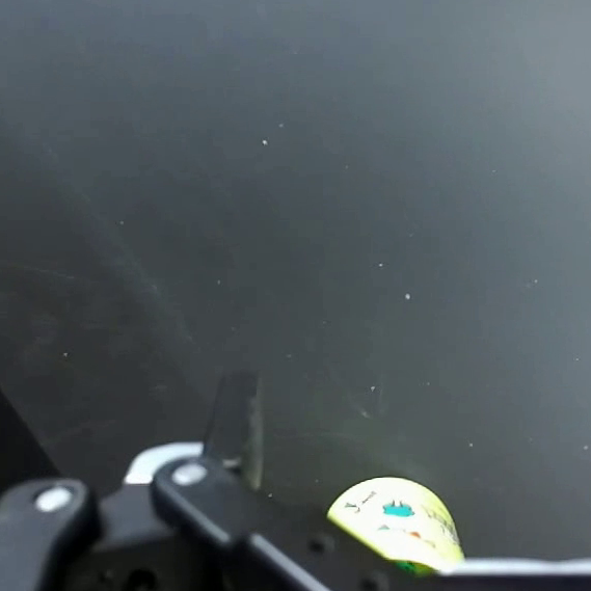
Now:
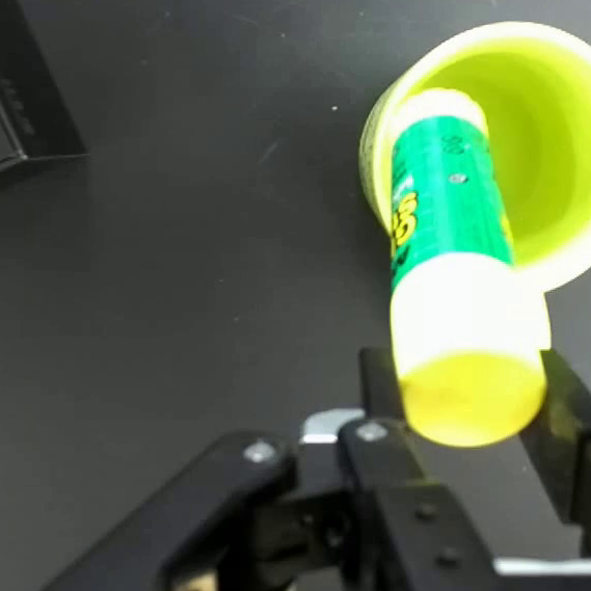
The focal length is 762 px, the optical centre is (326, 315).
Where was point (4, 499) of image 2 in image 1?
out of view
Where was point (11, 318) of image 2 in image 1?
out of view
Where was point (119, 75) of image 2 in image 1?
hidden
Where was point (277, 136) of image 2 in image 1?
hidden
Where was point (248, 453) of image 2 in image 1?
on the gripper
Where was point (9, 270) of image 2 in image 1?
out of view
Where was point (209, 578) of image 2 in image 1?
on the gripper
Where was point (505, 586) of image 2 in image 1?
on the gripper
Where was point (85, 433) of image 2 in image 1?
out of view
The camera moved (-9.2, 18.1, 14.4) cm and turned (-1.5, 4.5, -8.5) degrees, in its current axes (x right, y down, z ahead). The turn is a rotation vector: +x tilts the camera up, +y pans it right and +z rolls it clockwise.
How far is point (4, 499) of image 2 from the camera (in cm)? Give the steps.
Same point in image 1: out of view, so can't triangulate
Depth by eye ≈ 37.3 cm
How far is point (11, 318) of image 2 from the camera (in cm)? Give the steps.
Same point in image 1: out of view, so can't triangulate
Depth by eye ≈ 35.1 cm
